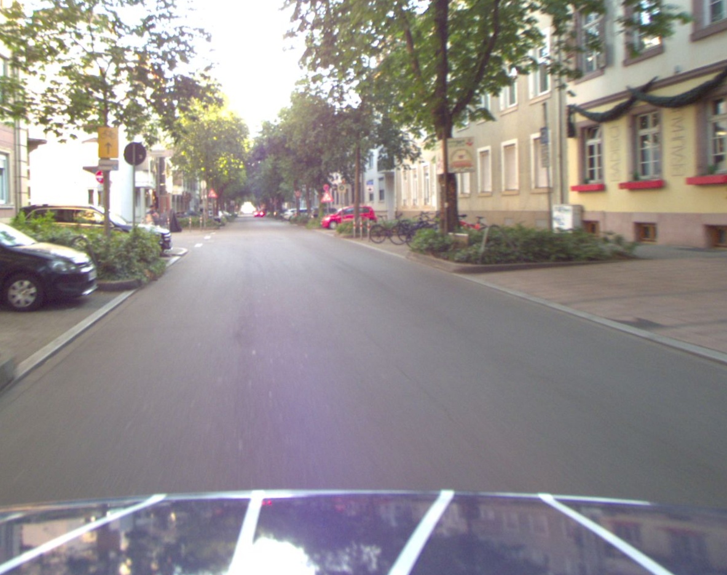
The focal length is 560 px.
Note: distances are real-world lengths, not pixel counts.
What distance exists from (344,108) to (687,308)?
1827 cm

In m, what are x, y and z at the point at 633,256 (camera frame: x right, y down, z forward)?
(6.22, -0.90, 15.00)

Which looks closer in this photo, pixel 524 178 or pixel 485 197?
pixel 524 178

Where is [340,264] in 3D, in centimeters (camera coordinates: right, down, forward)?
(-79, -66, 1530)

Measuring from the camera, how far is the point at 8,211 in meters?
18.1

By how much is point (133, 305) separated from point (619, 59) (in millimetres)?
15717

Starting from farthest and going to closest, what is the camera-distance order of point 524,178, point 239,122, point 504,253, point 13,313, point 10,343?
point 239,122 > point 524,178 > point 504,253 > point 13,313 > point 10,343

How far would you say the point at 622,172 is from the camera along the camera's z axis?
1798 centimetres

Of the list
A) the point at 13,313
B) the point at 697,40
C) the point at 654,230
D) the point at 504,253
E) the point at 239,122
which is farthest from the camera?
the point at 239,122

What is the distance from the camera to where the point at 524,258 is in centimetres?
1351

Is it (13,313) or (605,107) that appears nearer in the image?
(13,313)

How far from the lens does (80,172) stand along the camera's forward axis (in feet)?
110

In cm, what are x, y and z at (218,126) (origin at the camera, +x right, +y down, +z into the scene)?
(-1124, -1215, 3992)

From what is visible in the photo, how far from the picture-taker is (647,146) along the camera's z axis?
57.4 ft

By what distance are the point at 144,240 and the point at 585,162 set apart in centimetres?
1458

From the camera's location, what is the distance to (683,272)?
12.0 metres

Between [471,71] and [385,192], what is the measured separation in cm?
2934

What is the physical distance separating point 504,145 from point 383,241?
737cm

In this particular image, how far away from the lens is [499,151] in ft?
83.2

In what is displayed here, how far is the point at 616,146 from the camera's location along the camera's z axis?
1807cm

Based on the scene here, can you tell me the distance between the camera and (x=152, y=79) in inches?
442

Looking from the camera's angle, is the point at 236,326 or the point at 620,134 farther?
the point at 620,134

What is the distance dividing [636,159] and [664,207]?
182 cm
